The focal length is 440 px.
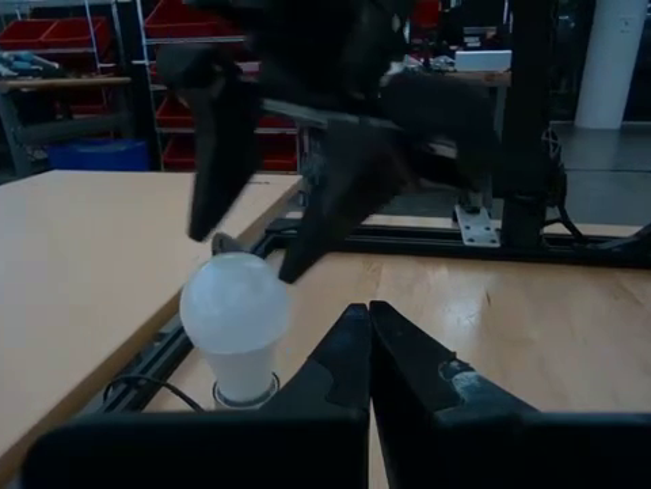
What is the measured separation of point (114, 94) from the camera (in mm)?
3599

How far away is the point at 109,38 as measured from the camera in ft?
13.342

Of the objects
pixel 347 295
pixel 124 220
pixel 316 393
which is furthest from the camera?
pixel 124 220

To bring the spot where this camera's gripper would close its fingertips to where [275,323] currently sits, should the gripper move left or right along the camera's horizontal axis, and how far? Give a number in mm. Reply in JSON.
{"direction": "left", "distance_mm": 42}

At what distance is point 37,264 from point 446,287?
56.7 cm

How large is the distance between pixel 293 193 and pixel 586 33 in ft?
19.432

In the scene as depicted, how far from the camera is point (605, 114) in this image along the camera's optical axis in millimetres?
5423

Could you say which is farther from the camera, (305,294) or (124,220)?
(124,220)

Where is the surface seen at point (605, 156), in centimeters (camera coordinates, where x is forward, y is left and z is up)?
(455.0, -295.2, 92.1)

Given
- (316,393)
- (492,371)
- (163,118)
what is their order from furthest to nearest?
(163,118) → (492,371) → (316,393)

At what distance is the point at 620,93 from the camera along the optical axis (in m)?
5.307

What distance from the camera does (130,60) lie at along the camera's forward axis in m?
3.555

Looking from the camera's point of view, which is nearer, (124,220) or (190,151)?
(124,220)

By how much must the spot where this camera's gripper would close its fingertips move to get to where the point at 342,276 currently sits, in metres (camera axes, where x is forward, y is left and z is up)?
(0.472, -0.011, -0.022)

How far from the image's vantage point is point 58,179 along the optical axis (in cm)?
112.4

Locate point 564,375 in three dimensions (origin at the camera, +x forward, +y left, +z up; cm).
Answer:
(38.4, -21.4, -11.7)

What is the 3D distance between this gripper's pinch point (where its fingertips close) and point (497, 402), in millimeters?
51

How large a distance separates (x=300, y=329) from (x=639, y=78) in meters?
6.733

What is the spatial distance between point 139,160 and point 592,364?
326.1 cm

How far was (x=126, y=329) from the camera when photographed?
0.459 metres

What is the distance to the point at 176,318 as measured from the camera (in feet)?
1.677

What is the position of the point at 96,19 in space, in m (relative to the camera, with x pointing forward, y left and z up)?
(4.060, 2.106, 2.068)

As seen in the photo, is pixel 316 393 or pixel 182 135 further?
pixel 182 135

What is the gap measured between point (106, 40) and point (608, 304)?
4700 mm

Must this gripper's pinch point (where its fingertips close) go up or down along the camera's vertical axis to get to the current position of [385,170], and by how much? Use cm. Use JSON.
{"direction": "up", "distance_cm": 5.3}

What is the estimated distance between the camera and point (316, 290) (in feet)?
1.792

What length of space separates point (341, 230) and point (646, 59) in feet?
22.590
